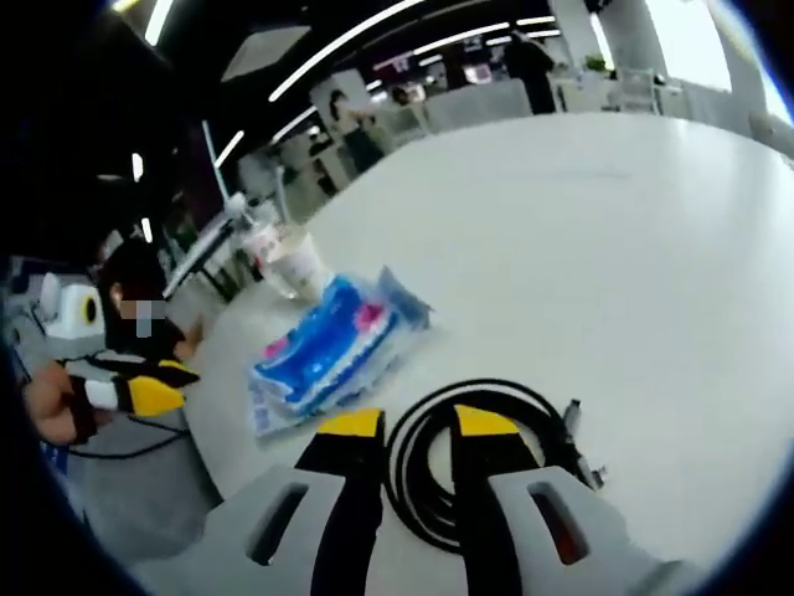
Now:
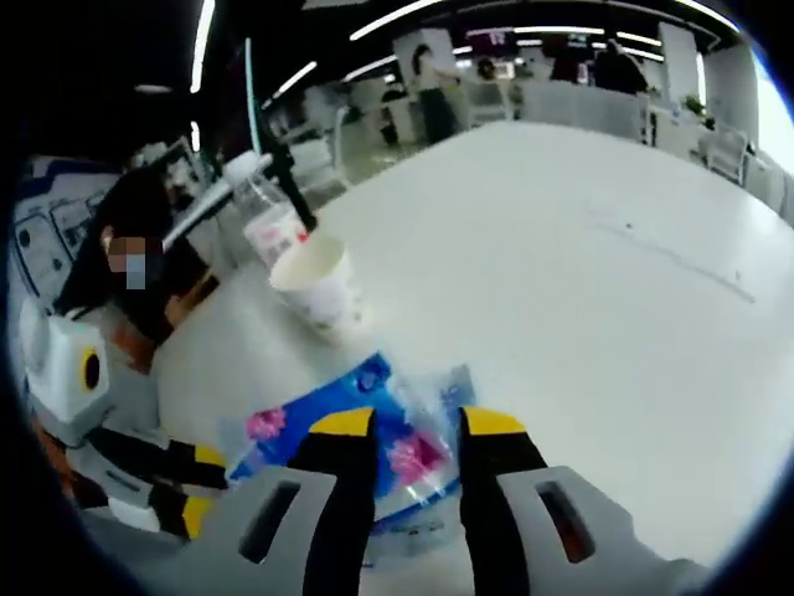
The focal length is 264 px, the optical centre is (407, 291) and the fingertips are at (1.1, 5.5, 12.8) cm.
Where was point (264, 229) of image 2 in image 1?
[256, 237]
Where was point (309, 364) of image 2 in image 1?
[300, 317]
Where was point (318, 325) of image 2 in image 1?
[301, 283]
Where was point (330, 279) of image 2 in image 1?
[303, 246]
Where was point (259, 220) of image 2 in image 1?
[253, 233]
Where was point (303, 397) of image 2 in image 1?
[298, 323]
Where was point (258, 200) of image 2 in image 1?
[249, 222]
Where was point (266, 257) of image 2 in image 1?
[260, 255]
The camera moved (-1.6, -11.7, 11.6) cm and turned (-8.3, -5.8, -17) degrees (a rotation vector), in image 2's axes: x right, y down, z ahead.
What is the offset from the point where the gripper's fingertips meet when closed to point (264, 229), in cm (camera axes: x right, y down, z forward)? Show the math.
In image 1: (256, 237)
Lens distortion: too large to triangulate
Estimated depth ≈ 19.5 cm
Right of the camera ≈ -12.1 cm
Down from the camera ≈ -5.3 cm
From the fingertips = (right, down, depth) - fingertips = (-12.1, -5.3, 19.5) - (1.1, 5.5, 12.8) = (-13.2, -10.8, 6.7) cm
Between the fingers? no
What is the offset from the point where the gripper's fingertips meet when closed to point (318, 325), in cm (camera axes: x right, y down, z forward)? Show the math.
In image 1: (301, 283)
Lens distortion: small
With the camera's turn undone = (301, 283) rotated by (8.3, 5.8, 17) degrees = (341, 219)
Parallax in y = 219 - 325 = -106 px
Pixels from centre = 219 - 291 = -72 px
Depth = (focal length · move down - pixels from centre · move ahead) / parallax = (264 · (-11.7) - (-72) · 11.6) / (-106) = (-3088.8 - (-835.2)) / (-106) = -2253.6 / (-106) = 21.3 cm
Right of the camera ≈ -7.6 cm
Down from the camera ≈ 2.9 cm
From the fingertips = (right, down, depth) - fingertips = (-7.6, 2.9, 21.3) - (1.1, 5.5, 12.8) = (-8.7, -2.6, 8.5) cm
Between the fingers? no
